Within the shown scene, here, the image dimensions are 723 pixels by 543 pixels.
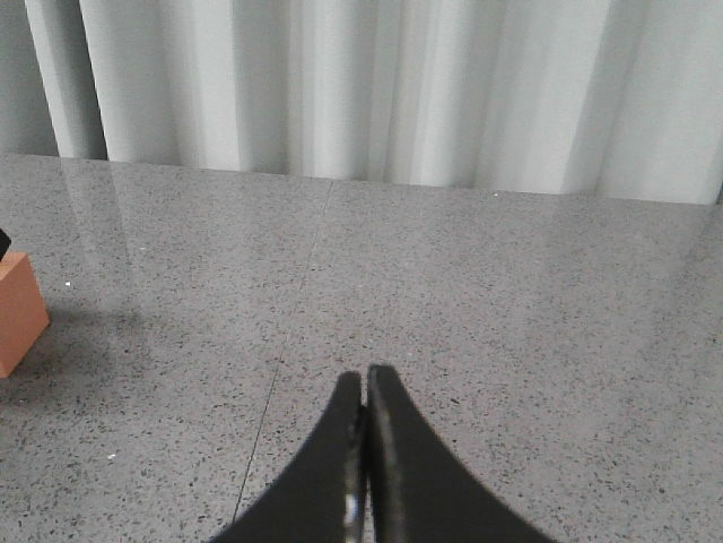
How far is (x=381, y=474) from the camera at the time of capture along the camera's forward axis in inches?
3.29

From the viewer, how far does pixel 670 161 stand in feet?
2.19

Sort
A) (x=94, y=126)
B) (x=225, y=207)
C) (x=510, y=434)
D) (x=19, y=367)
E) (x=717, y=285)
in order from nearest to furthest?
1. (x=510, y=434)
2. (x=19, y=367)
3. (x=717, y=285)
4. (x=225, y=207)
5. (x=94, y=126)

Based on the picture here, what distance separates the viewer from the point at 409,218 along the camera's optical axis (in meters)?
0.61

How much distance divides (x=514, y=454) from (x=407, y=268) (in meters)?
0.21

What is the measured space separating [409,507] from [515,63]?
649 millimetres

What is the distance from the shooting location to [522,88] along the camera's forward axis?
651mm

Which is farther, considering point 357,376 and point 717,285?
point 717,285

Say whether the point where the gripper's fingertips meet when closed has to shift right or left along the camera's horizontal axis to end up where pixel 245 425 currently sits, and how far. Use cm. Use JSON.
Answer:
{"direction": "left", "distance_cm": 7.3}

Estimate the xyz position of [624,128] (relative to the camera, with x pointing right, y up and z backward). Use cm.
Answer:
(31.9, 15.6, -67.2)

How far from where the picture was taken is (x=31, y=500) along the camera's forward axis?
0.30 meters

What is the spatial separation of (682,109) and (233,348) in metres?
0.57

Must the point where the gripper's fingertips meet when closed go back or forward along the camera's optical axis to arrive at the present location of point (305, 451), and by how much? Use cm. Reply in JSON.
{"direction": "back", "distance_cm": 3.4}

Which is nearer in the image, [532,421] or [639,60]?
[532,421]

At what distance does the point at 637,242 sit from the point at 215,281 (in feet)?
1.42

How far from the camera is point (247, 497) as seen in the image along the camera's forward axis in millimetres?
306

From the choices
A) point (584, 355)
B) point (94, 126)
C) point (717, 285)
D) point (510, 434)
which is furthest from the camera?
point (94, 126)

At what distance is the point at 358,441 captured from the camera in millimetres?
86

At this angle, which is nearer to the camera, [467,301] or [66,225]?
[467,301]

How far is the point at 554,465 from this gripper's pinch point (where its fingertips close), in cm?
26.4

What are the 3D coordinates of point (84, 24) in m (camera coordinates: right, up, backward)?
(-0.312, 0.266, -0.639)

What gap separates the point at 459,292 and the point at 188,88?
41.1 centimetres

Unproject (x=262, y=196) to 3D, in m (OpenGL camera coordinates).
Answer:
(-0.109, 0.071, -0.636)

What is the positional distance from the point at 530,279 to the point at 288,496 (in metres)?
0.47

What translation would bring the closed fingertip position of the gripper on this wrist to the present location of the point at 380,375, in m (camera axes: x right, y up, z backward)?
(0.001, 0.009, 0.007)

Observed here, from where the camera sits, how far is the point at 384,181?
718mm

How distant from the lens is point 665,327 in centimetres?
46.1
